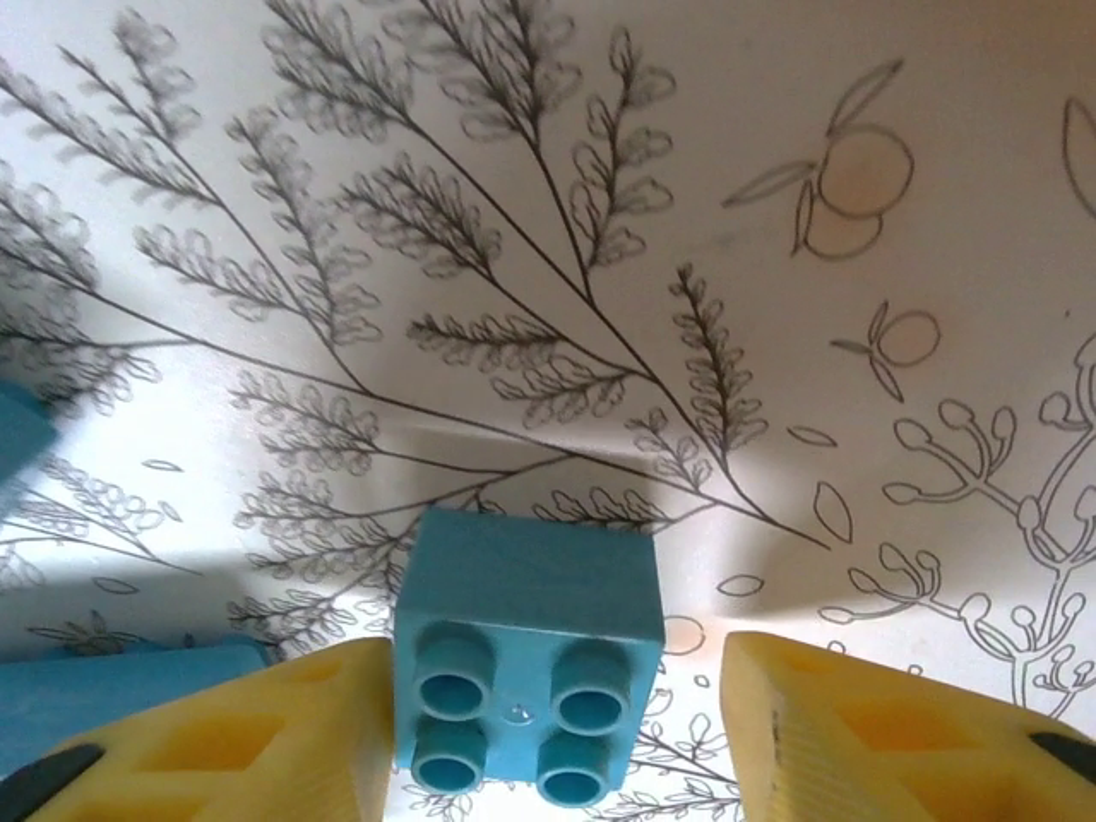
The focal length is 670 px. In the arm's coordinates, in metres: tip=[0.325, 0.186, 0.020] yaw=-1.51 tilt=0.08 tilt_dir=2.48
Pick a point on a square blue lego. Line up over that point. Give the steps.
Square blue lego: pixel (531, 634)
Spot straight below the gripper: (561, 665)
Gap right in the image: about -0.003 m
Gap up in the image: about 0.016 m
Image right, in the arm's axes = (cos(yaw), sin(yaw)) = (cos(-1.51), sin(-1.51)) = (0.061, -0.998)
Image up, in the arm's axes = (-sin(yaw), cos(yaw)) = (0.998, 0.061)
Move = gap right * image right + gap up * image up = -0.003 * (0.061, -0.998) + 0.016 * (0.998, 0.061) = (0.016, 0.004) m
New position = tip + move = (0.325, 0.186) + (0.016, 0.004) = (0.341, 0.190) m
Length of the move = sqrt(0.016^2 + 0.004^2) = 0.016 m
Lined up before the move (within 0.02 m)? 0.016 < 0.02, so yes
